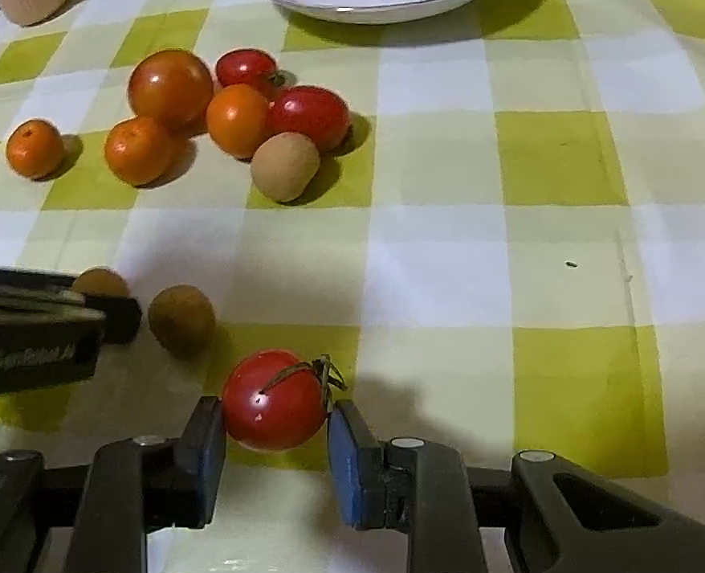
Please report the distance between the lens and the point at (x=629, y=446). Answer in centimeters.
Approx. 18.5 cm.
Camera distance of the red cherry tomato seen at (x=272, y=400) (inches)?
Approx. 5.4 in.
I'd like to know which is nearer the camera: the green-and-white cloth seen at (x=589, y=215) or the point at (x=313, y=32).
The green-and-white cloth seen at (x=589, y=215).
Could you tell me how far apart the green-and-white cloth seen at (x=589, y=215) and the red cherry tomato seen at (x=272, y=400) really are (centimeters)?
Approx. 16.4 cm.
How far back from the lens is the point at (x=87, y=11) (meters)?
Approx. 0.377 m.
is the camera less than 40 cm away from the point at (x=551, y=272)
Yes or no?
Yes.
